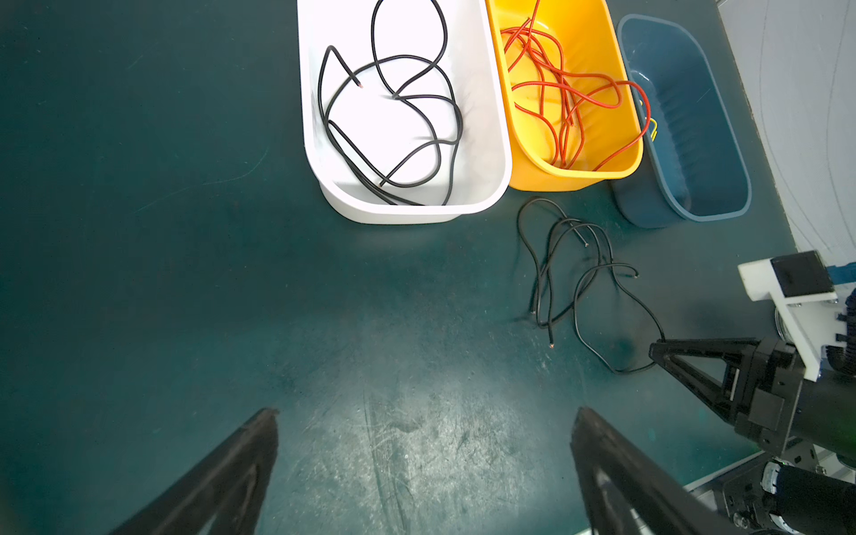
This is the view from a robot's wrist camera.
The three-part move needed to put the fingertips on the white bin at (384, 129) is 1.3 inches left, 2.5 inches up and 9.9 inches forward.
